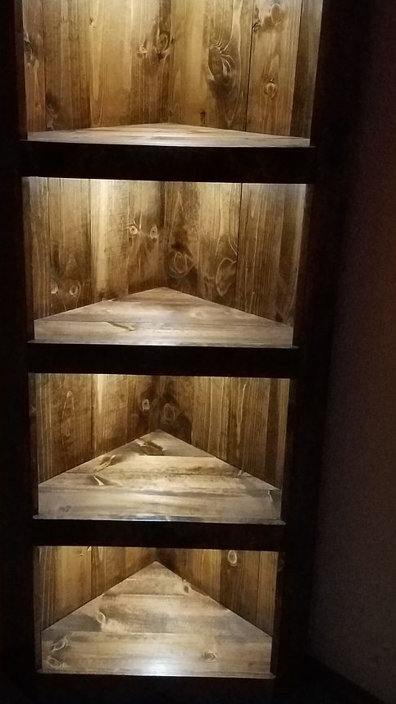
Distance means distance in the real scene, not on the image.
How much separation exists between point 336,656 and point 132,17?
62.1 inches

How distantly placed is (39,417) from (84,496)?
0.69ft

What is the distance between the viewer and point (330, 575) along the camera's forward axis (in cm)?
187

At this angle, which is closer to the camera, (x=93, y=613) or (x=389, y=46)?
(x=389, y=46)

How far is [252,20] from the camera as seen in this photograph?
5.09ft

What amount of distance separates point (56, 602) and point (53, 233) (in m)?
0.94

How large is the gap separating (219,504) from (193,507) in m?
0.06

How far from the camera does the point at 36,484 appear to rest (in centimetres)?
169

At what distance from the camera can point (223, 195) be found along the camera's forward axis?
1723mm

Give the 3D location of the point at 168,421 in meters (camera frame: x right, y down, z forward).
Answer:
(-0.08, 0.19, 2.08)

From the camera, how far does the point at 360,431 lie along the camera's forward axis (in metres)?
1.73

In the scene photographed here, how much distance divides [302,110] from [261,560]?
108cm

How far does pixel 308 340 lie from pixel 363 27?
0.60 meters

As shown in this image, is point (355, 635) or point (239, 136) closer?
point (239, 136)

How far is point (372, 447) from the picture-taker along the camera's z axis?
1.71m

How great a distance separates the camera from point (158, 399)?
2.08m

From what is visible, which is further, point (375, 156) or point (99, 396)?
point (99, 396)

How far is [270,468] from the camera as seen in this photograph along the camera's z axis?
72.8 inches

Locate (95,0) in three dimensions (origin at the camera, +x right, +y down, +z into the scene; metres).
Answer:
(-0.21, -0.74, 1.56)

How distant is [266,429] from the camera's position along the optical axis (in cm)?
182

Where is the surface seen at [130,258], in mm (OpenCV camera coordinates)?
(-162, -226, 1821)
